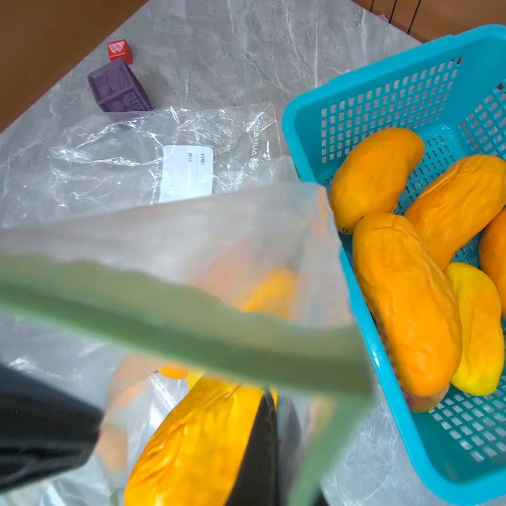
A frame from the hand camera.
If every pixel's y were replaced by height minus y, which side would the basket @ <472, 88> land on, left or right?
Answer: Right.
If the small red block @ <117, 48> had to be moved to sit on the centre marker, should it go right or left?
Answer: Right.
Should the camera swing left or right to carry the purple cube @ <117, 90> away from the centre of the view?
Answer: Right.
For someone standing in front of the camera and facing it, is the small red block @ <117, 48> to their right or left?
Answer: Right.
